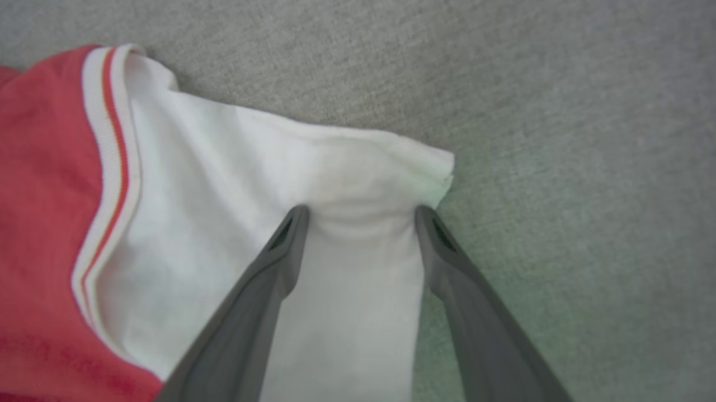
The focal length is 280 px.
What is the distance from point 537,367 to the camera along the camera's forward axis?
2.14 inches

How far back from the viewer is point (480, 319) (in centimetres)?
6.6
